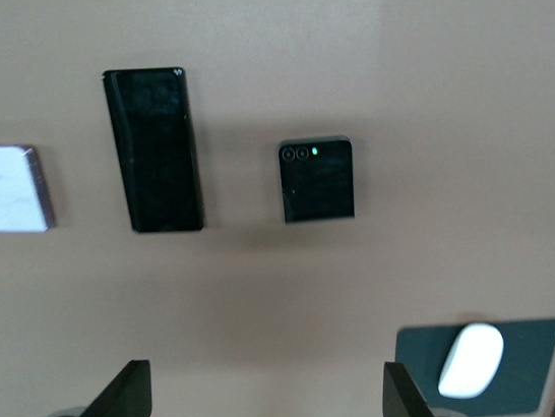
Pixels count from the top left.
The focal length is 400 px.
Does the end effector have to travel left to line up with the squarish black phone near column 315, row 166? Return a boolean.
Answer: False
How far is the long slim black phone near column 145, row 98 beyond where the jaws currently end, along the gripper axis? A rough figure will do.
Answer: ~20 cm
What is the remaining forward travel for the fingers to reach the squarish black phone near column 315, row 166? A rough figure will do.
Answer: ~22 cm
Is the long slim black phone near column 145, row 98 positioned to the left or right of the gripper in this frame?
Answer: Left
